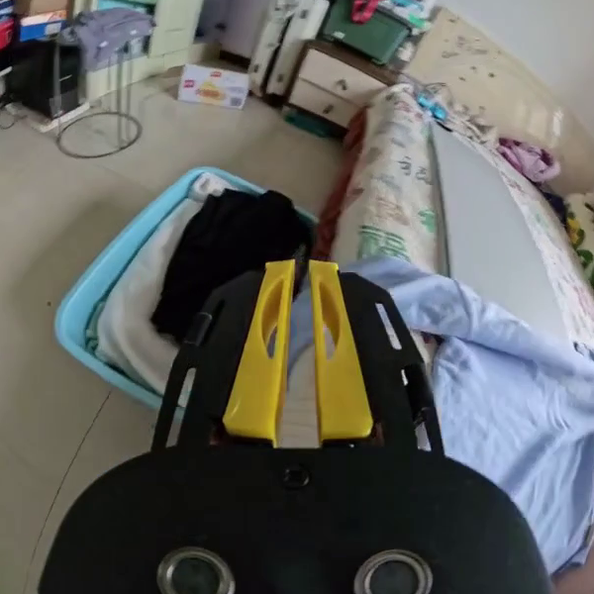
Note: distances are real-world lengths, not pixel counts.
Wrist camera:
A straight line from pixel (148, 384) to pixel (268, 104) would be 186.9cm long.
Behind pixel (167, 261), at a greater camera distance, sits pixel (322, 110), by 88.6cm.
Seen from the camera, of pixel (175, 233) and pixel (154, 162) the further one is pixel (154, 162).
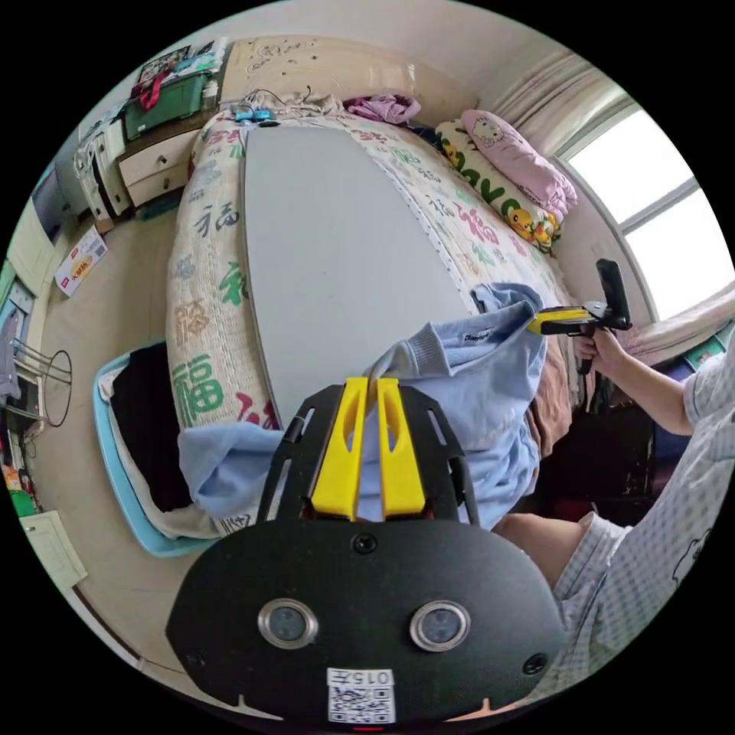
A straight line from pixel (256, 200) to pixel (389, 236) would be 36.4cm long.
Behind pixel (359, 356), at a greater camera distance, sits pixel (481, 271), by 23.6cm.
Seen from the camera, of pixel (553, 282) and pixel (204, 227) the further one is pixel (553, 282).
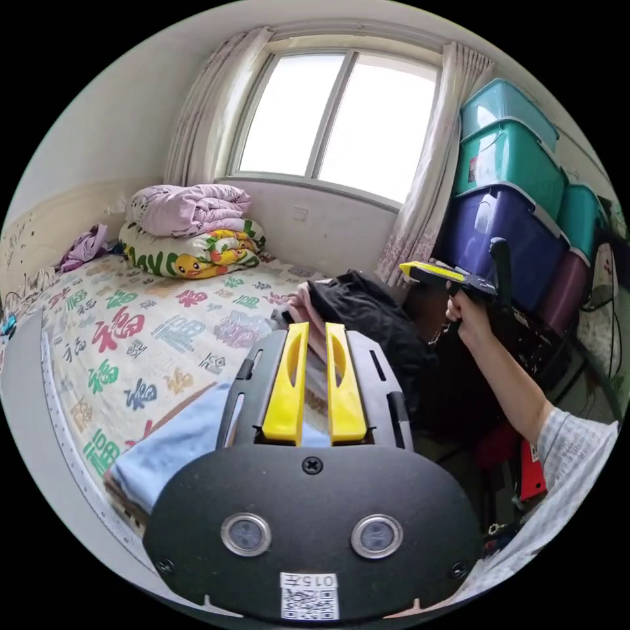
A straight line from pixel (221, 243) to pixel (414, 226) would be 108.6cm long.
Seen from the camera, of pixel (414, 226) and pixel (362, 380) the further one is pixel (414, 226).
